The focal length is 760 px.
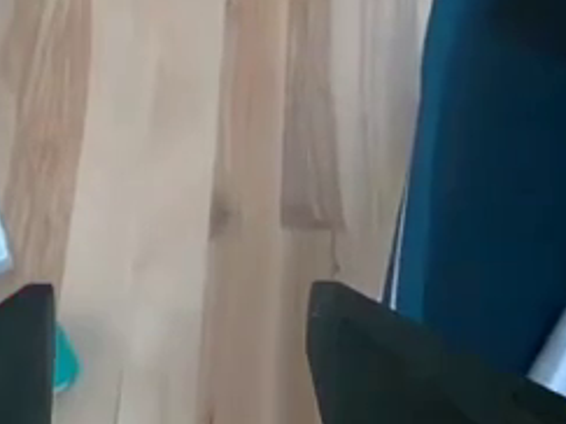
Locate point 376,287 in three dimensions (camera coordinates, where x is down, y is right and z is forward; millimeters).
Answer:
(45, 52, 482)

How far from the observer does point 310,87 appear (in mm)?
522

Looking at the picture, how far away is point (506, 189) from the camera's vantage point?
507 millimetres

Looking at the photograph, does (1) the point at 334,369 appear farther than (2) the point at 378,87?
No

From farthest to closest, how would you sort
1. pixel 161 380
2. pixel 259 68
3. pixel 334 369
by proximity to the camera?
1. pixel 259 68
2. pixel 161 380
3. pixel 334 369

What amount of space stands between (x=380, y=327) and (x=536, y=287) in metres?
0.417

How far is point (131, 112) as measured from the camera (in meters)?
0.500

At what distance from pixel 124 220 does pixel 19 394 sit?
1.331 ft

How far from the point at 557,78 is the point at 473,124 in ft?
0.219

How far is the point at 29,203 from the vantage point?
0.470 meters

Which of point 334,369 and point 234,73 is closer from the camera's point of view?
point 334,369

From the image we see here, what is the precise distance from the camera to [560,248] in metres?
0.497

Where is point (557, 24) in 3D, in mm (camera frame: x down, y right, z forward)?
(-117, 166, 513)

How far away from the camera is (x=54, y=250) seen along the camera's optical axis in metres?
0.462

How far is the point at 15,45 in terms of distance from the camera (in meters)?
0.507

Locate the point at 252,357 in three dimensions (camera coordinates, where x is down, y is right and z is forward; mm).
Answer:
(86, -20, 458)

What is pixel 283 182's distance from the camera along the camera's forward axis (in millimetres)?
497

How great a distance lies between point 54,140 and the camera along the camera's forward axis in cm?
48.7

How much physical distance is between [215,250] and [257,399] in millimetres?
92

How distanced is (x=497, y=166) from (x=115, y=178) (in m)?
0.240

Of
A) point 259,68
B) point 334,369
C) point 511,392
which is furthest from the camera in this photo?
point 259,68

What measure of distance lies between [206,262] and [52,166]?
120 millimetres
